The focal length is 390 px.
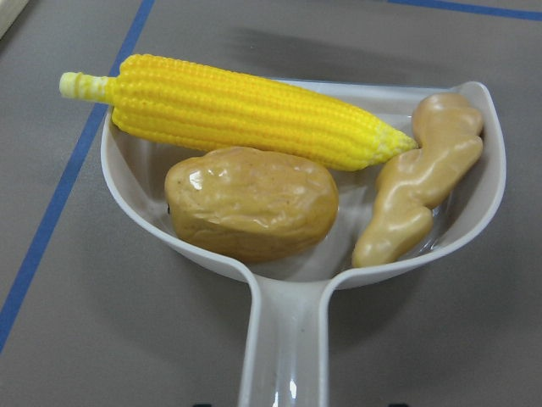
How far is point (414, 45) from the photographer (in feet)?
1.00

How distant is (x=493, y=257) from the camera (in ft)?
0.77

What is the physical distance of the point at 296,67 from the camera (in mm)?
296

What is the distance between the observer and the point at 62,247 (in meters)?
0.24

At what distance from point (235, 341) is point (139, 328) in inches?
2.11

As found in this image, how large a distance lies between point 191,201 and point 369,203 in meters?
0.11

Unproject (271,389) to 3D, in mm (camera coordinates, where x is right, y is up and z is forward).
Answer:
(0, -73, 157)

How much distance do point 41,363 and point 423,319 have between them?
8.22 inches

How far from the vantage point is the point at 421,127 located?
0.23 m

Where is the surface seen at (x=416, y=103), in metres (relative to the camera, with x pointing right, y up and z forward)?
(0.100, 0.070, 0.272)

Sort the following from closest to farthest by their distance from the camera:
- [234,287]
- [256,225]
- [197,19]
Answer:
[256,225] → [234,287] → [197,19]

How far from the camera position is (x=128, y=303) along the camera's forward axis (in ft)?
0.73

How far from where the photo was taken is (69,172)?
10.23 inches

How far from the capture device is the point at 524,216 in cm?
24.5

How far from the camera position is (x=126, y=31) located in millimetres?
314

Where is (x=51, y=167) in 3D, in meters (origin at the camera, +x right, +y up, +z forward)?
(-0.146, 0.025, 0.261)

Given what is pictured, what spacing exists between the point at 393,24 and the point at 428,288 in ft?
0.70

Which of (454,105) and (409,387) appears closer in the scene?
(409,387)

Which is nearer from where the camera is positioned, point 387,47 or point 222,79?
point 222,79

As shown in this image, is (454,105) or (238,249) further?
(454,105)

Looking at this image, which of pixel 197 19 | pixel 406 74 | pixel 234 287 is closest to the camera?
pixel 234 287

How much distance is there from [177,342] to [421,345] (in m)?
0.13

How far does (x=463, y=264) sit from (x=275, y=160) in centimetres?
12.7
